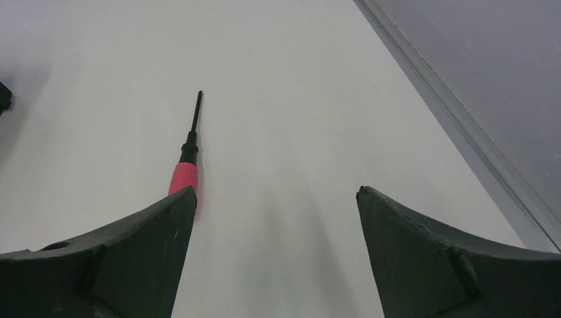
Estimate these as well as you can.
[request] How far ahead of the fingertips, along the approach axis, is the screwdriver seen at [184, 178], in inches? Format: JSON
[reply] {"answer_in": 2.4}
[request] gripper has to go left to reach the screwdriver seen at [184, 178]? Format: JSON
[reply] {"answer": true}
